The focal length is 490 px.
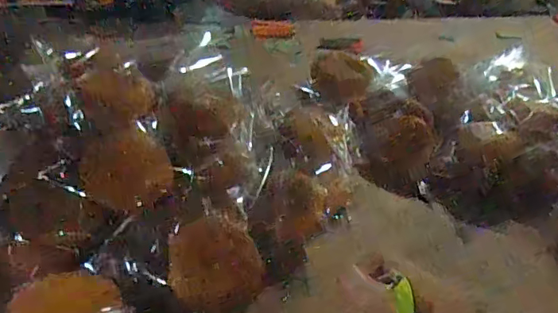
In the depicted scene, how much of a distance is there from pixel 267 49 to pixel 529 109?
0.541 metres

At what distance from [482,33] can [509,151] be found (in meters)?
0.626

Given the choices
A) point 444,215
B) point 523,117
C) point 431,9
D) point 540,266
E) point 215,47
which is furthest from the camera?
point 431,9

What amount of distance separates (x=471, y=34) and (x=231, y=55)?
55.9cm

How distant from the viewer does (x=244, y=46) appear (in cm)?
102.2

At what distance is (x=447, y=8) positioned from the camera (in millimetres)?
1992

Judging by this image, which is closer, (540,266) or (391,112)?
(540,266)

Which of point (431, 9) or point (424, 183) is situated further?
point (431, 9)

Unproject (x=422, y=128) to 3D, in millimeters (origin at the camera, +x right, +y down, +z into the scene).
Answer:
(192, -38, 661)

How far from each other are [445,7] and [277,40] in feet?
4.070

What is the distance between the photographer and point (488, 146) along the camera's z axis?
2.006ft

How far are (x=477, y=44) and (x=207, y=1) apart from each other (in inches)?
25.00

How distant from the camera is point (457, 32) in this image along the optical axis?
1156 mm

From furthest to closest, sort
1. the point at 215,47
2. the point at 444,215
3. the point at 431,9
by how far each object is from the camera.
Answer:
the point at 431,9
the point at 215,47
the point at 444,215

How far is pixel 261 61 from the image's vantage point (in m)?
1.015

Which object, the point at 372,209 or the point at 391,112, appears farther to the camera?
the point at 391,112

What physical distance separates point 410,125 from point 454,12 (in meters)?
1.483

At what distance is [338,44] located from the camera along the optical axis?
3.296 feet

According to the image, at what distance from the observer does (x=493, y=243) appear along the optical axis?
529mm

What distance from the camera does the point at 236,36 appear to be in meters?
1.023

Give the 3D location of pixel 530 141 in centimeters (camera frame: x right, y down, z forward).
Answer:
(31.3, -1.8, 61.6)

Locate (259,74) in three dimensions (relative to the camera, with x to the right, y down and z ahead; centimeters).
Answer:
(-4.0, -17.0, 102.1)

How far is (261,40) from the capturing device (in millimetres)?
1023
